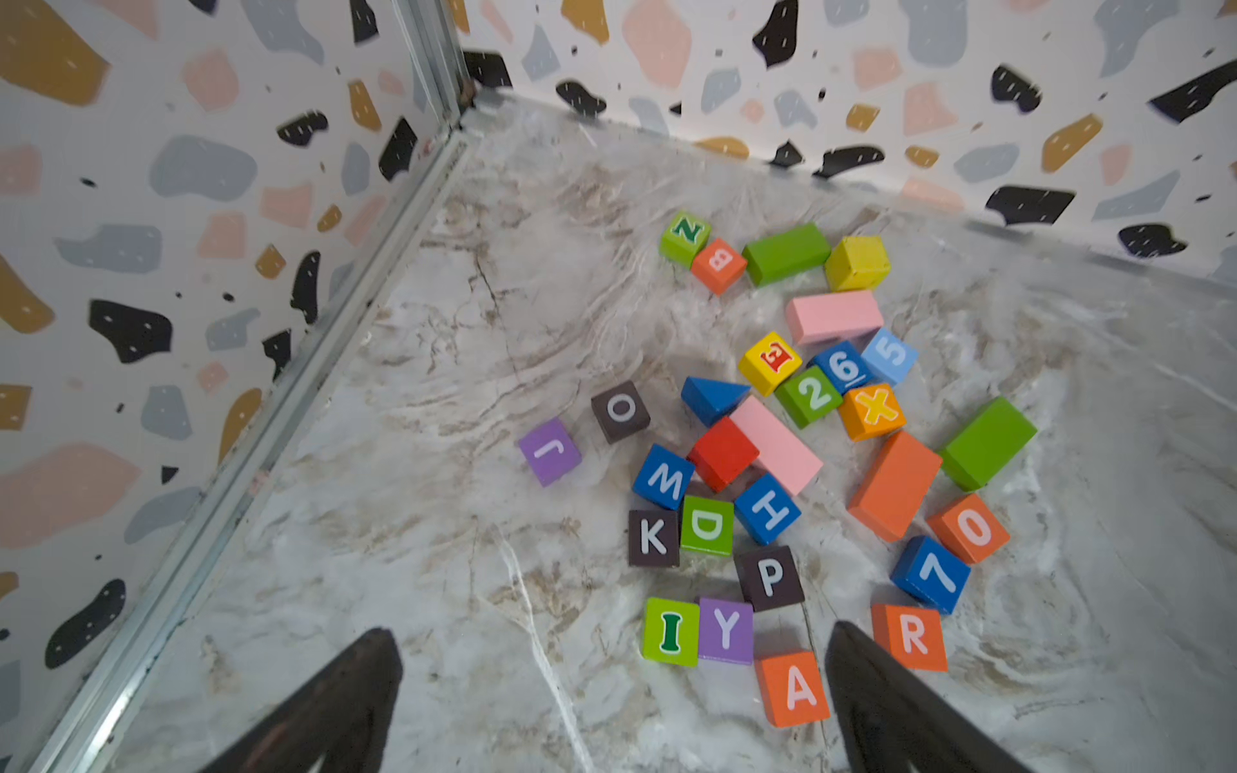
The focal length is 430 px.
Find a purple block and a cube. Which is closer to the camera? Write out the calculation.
Purple block: pixel (547, 446), depth ≈ 26.9 cm
Cube: pixel (672, 618), depth ≈ 23.2 cm
Comparison: 23.2 < 26.9
Closer: cube
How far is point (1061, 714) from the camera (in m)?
0.235
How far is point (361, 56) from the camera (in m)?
0.335
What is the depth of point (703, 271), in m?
0.322
